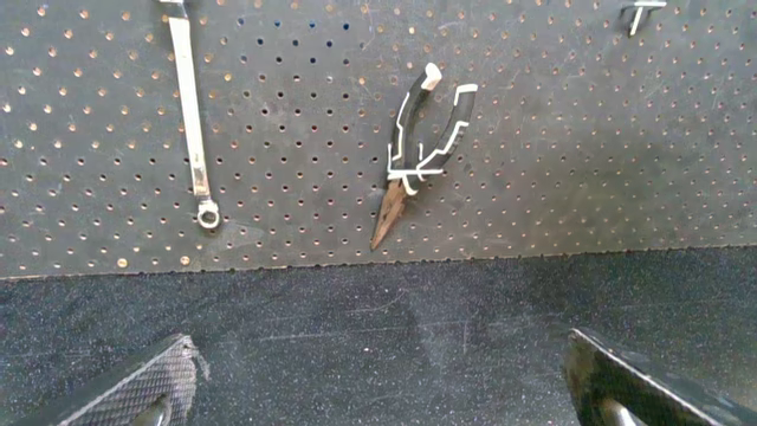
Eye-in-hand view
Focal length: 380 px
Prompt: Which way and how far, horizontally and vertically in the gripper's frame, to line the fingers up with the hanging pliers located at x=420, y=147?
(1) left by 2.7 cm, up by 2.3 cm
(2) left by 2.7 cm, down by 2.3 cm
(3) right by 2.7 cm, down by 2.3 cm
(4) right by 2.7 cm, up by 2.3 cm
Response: 3

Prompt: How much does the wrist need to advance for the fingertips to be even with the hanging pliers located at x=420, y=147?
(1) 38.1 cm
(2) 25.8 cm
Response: 2

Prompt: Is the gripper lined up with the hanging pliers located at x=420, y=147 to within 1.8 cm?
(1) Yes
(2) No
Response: 2

